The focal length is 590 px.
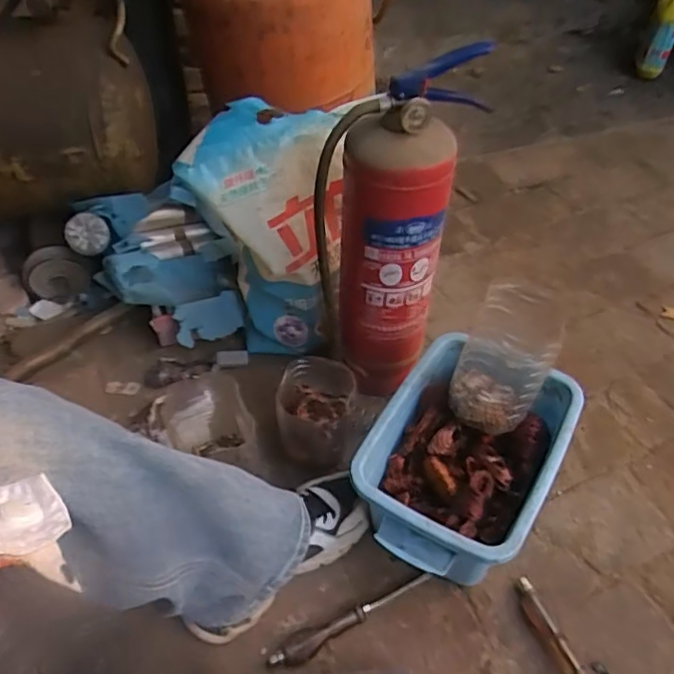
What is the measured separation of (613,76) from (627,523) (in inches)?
46.29

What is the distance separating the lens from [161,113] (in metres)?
1.12

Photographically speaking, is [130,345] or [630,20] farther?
[630,20]

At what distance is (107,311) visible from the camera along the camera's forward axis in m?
0.98

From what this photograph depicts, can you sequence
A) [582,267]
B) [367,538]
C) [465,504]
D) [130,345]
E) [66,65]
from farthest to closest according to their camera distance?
[582,267]
[130,345]
[66,65]
[367,538]
[465,504]

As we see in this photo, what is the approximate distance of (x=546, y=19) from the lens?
1.50 metres

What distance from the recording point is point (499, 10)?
1509mm

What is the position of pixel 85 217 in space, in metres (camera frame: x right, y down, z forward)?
(-0.388, -0.184, 0.913)

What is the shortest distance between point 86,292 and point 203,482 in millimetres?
667

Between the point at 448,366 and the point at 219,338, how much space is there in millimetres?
373

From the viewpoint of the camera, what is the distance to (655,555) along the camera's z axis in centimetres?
73.2

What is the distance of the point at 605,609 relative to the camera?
27.36 inches

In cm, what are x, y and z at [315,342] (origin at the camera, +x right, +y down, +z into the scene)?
(-3.3, 0.8, 90.9)

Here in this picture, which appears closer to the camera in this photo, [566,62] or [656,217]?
[656,217]

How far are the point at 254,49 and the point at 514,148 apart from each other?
0.65 metres

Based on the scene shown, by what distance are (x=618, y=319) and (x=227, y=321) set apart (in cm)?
64.2

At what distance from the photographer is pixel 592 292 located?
1.02 m

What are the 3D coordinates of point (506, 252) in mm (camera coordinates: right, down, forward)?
(307, -152, 1070)

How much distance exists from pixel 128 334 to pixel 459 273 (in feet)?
1.90

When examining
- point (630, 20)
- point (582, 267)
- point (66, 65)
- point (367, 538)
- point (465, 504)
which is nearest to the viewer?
point (465, 504)

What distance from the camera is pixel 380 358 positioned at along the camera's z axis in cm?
82.1

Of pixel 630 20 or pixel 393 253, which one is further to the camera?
pixel 630 20

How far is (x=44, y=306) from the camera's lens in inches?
39.88
